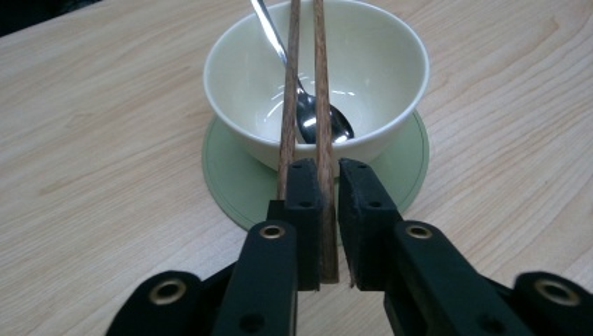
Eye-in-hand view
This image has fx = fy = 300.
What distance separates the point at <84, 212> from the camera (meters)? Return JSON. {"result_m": 0.205}
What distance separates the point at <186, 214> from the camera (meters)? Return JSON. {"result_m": 0.199}
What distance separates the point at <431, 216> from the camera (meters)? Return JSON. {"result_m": 0.186}
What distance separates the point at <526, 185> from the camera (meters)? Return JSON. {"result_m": 0.192}
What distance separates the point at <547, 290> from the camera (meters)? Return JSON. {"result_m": 0.055}
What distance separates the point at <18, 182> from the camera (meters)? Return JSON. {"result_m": 0.222}
